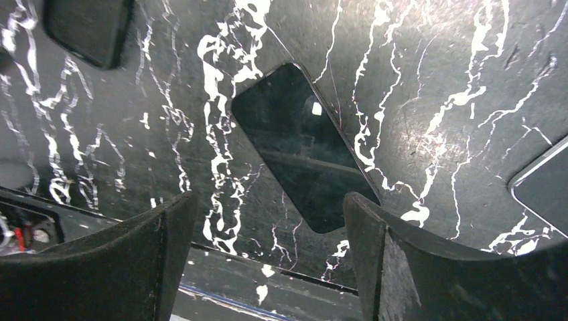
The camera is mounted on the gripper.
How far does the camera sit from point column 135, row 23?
24.4 centimeters or so.
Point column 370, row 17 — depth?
About 20.0 centimeters from the camera.
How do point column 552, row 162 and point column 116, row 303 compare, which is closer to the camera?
Point column 116, row 303 is the nearer one.
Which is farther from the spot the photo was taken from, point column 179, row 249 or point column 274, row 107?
Point column 274, row 107 is the more distant one.
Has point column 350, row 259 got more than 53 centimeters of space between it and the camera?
no
